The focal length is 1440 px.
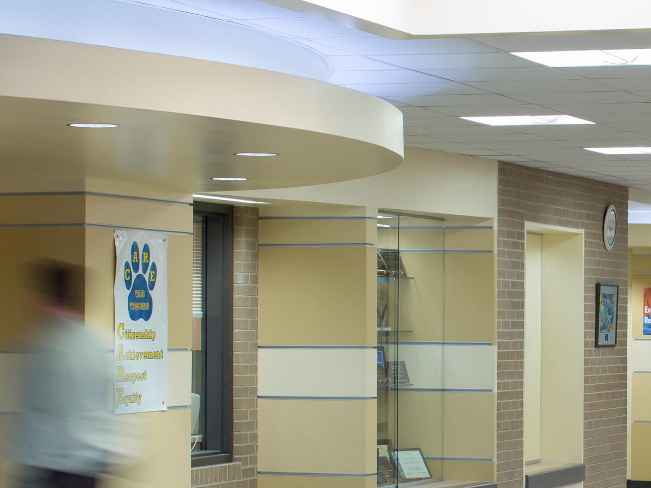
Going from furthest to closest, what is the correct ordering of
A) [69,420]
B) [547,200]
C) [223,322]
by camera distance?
[547,200], [223,322], [69,420]

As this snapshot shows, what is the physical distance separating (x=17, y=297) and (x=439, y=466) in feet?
13.2

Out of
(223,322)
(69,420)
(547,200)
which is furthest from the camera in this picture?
(547,200)

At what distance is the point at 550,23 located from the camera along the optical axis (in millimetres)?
5652

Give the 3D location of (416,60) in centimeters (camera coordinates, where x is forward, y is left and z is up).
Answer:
(676, -43, 85)

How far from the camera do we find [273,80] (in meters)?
5.56

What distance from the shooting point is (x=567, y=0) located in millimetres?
5632

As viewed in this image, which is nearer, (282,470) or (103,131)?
(103,131)

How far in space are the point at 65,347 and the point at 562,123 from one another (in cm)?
415

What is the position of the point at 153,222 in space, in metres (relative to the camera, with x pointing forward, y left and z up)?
(7.89, 0.92, 0.11)

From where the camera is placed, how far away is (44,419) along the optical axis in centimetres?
561

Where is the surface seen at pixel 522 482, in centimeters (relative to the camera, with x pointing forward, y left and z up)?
(1091, -152, -184)

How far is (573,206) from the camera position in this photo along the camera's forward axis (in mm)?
11984

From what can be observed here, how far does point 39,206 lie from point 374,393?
276 cm

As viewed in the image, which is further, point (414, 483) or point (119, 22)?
point (414, 483)

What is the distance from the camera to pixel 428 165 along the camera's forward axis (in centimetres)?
998

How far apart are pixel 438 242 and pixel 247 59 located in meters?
4.49

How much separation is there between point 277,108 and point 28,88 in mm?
1044

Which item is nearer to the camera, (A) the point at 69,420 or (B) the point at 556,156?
(A) the point at 69,420

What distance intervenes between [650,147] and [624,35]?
14.0 feet

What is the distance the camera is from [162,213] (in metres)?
7.97

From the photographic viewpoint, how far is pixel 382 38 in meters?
6.29

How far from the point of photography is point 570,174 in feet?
38.9
